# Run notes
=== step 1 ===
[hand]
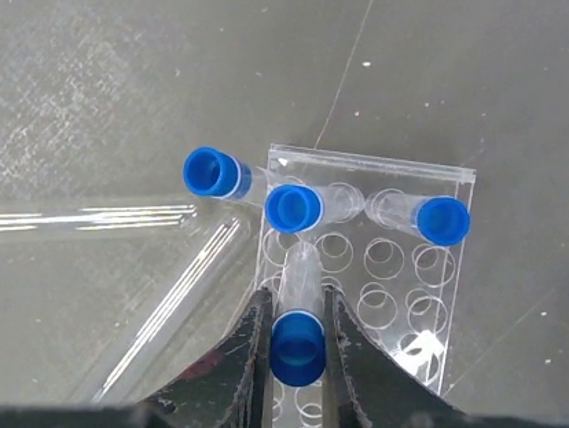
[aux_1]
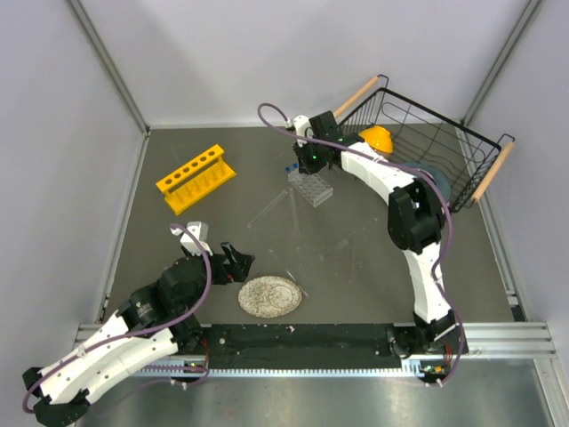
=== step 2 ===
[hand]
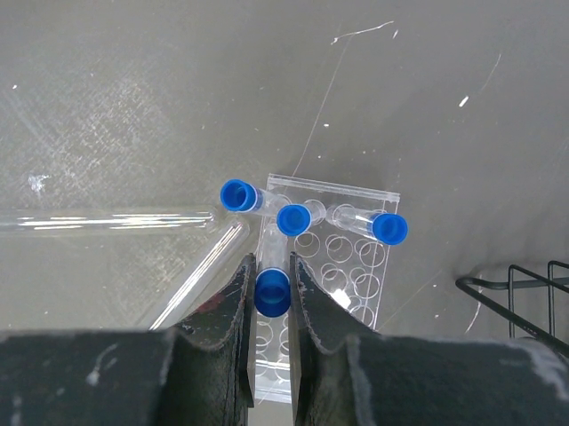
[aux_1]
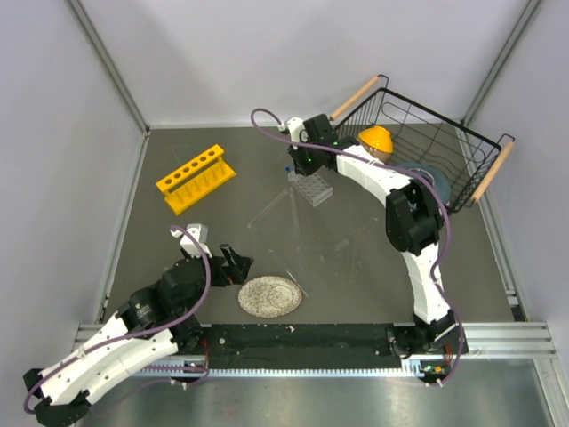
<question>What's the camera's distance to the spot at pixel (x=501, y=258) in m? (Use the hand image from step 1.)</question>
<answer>Approx. 0.223 m.</answer>
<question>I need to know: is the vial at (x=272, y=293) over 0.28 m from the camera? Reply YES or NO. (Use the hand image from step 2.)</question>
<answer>NO.</answer>
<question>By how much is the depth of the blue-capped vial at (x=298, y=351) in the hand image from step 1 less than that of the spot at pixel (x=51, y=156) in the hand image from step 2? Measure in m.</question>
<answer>0.112 m.</answer>
